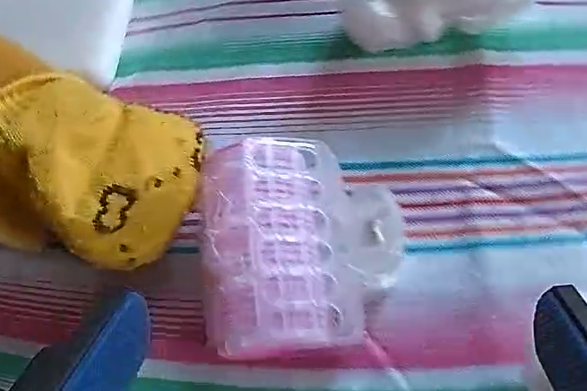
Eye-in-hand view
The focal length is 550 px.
open gripper how much for the pink plastic clip @ <280, 253>? Answer: The width across the pink plastic clip @ <280, 253> works out to 2.5 inches.
What's the camera's distance to the yellow knitted sock @ <91, 174>? Answer: From the viewpoint of this photo, the yellow knitted sock @ <91, 174> is 5.8 inches away.
distance from camera to the pink plastic clip @ <280, 253>? Answer: The pink plastic clip @ <280, 253> lies at roughly 6.1 inches from the camera.
